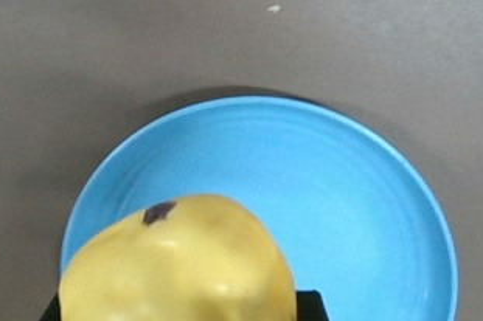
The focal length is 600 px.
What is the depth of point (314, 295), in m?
0.152
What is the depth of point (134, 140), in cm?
28.9
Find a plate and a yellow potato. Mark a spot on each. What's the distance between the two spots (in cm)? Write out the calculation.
Plate: at (356, 222), depth ≈ 30.2 cm
Yellow potato: at (177, 300), depth ≈ 12.5 cm
Offset across the image ≈ 7.8 cm
Depth offset = 30.2 − 12.5 = 17.7 cm
Straight-line distance = √(offset across the image² + depth offset²) = √(7.8² + 17.7²) = 19.3 cm
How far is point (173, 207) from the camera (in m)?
0.141
